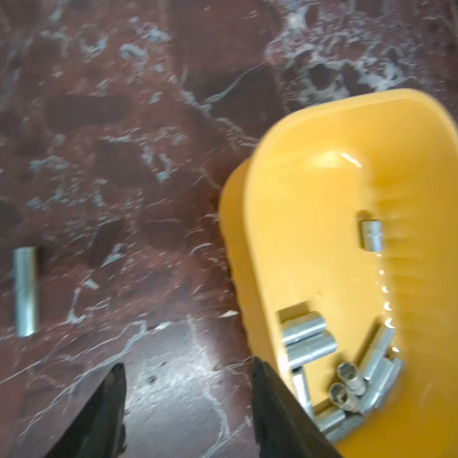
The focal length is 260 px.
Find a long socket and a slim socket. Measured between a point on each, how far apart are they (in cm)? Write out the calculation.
Long socket: pixel (24, 255), depth ≈ 14.6 cm
Slim socket: pixel (375, 353), depth ≈ 21.5 cm
Gap in the image plane ≈ 26.4 cm
Depth gap = 21.5 − 14.6 = 6.9 cm
Distance = √(gap in the image plane² + depth gap²) = √(26.4² + 6.9²) = 27.3 cm
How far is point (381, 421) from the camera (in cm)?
21.3
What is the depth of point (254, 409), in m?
0.092
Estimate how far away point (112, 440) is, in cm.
7.8
